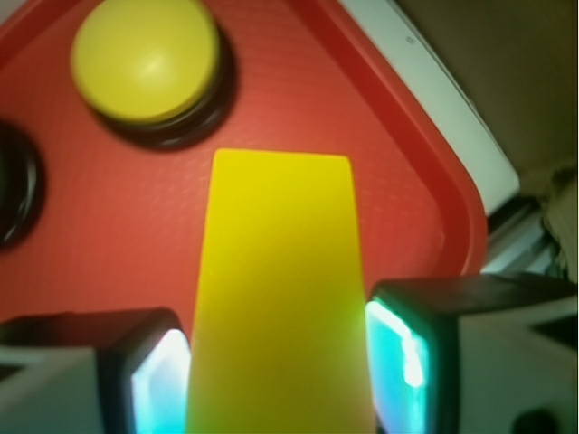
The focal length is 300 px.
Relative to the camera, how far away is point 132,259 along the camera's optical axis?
0.593 ft

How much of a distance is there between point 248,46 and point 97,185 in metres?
0.128

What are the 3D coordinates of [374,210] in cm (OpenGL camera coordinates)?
(6.2, 0.7, -18.5)

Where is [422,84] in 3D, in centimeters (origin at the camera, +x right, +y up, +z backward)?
(9.8, 9.1, -19.2)

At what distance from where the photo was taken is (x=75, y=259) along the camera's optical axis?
0.588ft

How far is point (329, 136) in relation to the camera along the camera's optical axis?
0.184 m

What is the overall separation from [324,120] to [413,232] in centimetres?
9.0

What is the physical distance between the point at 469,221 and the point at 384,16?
0.475 ft

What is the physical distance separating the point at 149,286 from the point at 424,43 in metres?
0.240

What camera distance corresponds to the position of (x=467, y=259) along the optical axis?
0.553ft

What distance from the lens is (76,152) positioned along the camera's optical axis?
0.179m

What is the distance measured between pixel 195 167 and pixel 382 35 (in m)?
0.150

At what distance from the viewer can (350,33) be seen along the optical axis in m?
0.169

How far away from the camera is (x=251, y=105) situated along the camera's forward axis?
0.599ft

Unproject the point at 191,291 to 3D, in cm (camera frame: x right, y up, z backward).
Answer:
(-5.1, -4.3, -18.1)

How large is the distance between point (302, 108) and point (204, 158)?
0.068 metres

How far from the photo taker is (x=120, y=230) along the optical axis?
180 mm

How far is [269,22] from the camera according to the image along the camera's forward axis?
0.183 m
